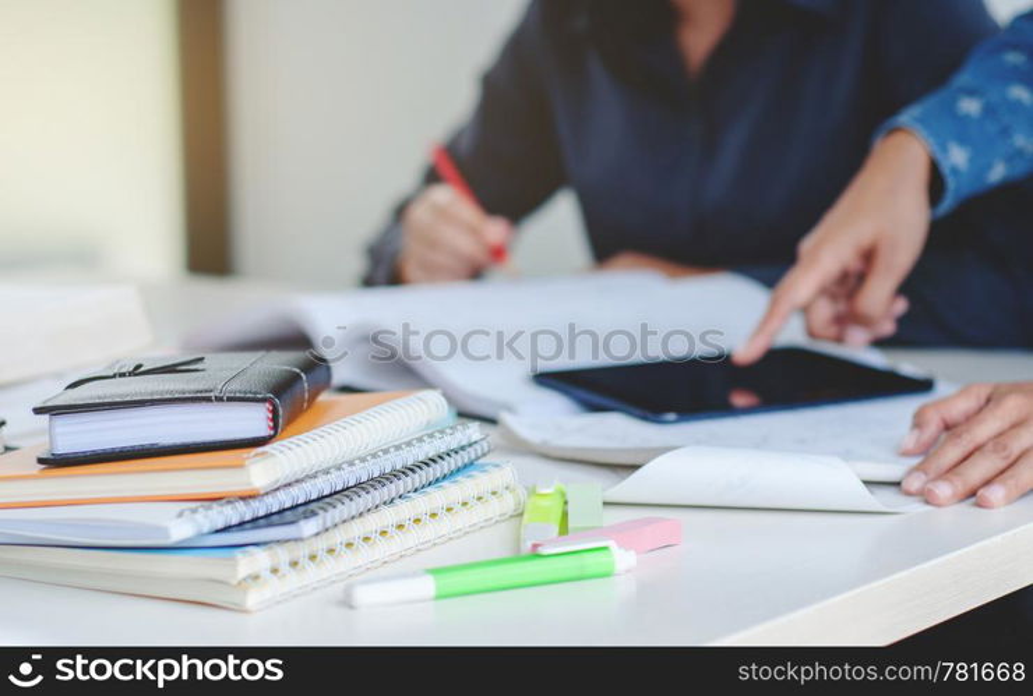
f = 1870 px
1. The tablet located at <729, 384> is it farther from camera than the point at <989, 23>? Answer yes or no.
No
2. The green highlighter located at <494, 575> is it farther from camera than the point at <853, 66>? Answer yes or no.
No
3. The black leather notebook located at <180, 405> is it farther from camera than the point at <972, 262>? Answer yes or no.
No
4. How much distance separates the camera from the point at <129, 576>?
Roughly 80.2 cm from the viewpoint.
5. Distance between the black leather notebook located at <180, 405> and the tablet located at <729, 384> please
Approximately 42.1 cm.
